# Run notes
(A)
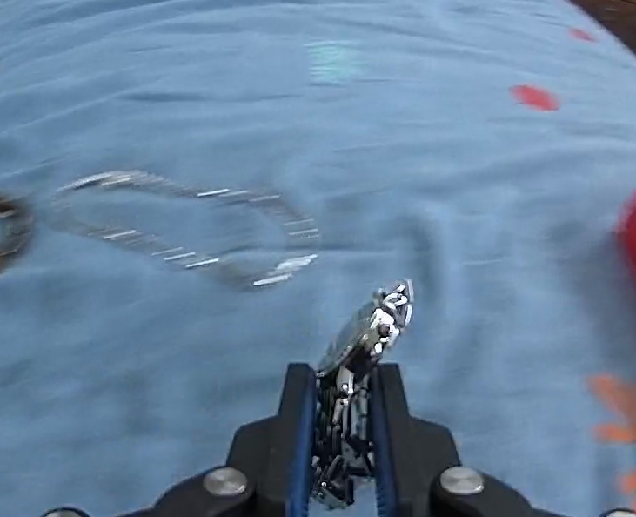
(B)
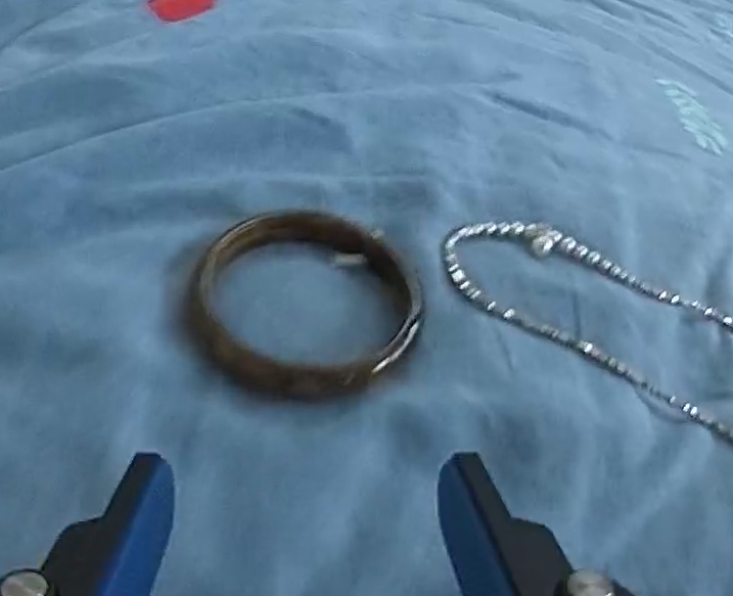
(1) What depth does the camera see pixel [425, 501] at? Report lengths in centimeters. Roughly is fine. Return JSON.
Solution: {"estimate_cm": 17}
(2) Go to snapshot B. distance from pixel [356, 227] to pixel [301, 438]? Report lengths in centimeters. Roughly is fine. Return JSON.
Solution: {"estimate_cm": 8}
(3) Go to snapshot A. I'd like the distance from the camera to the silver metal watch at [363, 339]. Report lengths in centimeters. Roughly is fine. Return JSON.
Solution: {"estimate_cm": 12}
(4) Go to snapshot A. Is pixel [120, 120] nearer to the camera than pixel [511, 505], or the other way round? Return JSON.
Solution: {"estimate": "pixel [511, 505]"}
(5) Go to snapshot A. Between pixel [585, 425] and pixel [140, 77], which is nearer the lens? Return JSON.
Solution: {"estimate": "pixel [585, 425]"}
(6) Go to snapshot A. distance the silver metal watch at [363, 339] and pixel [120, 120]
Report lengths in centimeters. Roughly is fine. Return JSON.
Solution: {"estimate_cm": 32}
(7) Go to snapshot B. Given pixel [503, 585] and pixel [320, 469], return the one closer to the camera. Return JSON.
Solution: {"estimate": "pixel [503, 585]"}
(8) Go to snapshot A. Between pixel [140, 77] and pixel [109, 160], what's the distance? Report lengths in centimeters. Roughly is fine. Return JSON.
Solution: {"estimate_cm": 12}
